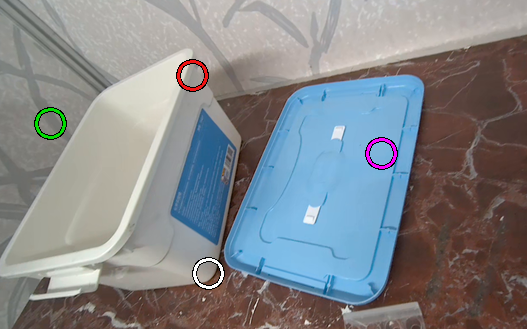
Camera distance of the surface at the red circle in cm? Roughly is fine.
Estimated at 47 centimeters.
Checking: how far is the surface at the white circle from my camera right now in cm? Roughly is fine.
About 42 centimeters from the camera.
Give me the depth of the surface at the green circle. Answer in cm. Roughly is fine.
It's roughly 80 centimeters from the lens.
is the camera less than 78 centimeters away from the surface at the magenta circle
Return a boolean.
true
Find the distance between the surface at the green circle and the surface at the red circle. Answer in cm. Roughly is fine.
The distance is about 53 centimeters.
